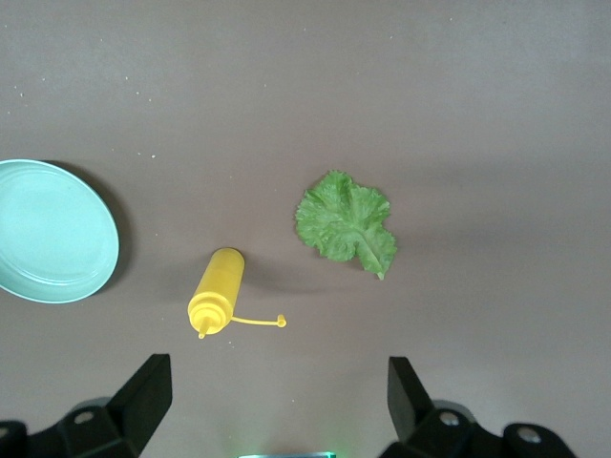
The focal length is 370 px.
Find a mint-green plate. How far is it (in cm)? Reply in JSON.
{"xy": [58, 229], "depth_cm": 49.6}
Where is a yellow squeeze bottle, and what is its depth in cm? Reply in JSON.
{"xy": [213, 301], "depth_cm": 38.3}
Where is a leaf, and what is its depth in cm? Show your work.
Position in the image: (340, 215)
Edges: (303, 199), (396, 245)
Apparent size = √((396 - 303)² + (245 - 199)²) = 104 px
Physical size ≈ 14.5 cm
Distance = focal length × physical size / apparent size = 370 × 14.5 / 104 = 51.6 cm
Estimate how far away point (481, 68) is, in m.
0.447
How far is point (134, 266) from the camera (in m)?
0.523
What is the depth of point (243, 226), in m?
0.508
